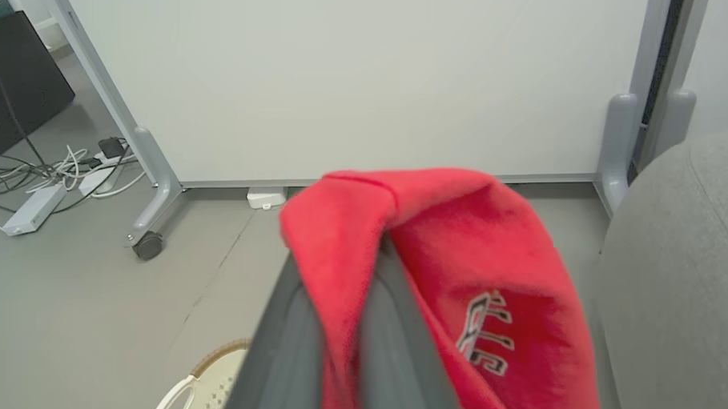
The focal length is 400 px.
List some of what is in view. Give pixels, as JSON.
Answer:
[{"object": "cloth", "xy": [476, 241]}]

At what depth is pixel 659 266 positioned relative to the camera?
34.0cm

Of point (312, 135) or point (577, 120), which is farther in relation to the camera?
point (312, 135)

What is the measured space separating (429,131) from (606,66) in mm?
294

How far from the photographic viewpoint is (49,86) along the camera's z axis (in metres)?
1.76

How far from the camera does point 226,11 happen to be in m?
0.63

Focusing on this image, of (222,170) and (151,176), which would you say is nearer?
(222,170)

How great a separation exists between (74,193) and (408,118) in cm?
108.3

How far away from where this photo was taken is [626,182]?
2.309ft

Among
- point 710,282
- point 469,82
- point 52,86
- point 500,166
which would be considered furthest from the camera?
point 52,86

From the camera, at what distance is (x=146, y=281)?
32.26 inches

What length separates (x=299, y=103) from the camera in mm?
732

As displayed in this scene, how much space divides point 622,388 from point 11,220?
1445mm

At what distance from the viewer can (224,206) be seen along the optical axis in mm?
964

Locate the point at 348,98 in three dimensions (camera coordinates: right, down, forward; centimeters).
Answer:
(-2.9, -19.6, 70.4)

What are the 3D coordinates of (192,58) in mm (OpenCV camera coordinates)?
(-327, -278, 704)

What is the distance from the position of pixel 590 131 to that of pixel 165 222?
3.096 feet

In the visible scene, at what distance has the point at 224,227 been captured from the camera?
2.977 feet
